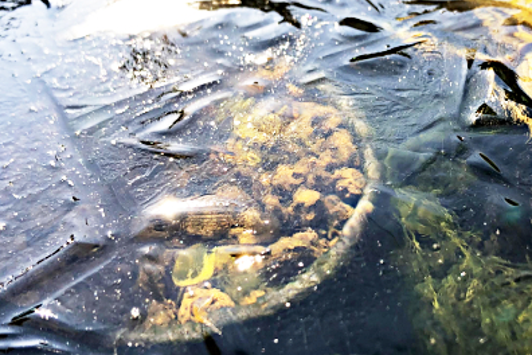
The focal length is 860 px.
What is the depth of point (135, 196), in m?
0.29
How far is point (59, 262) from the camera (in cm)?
26.7
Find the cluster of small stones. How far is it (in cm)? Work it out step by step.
Position in the image: (281, 199)
Edges: (190, 320), (337, 113)
Size in the image = √((337 − 190)² + (320 − 113)²) = 254 px
Actual size ≈ 8.5 cm
Distance = focal length × actual size ÷ size in the image = 860 × 8.5 ÷ 254 = 28.8 cm
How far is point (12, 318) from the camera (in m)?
0.25
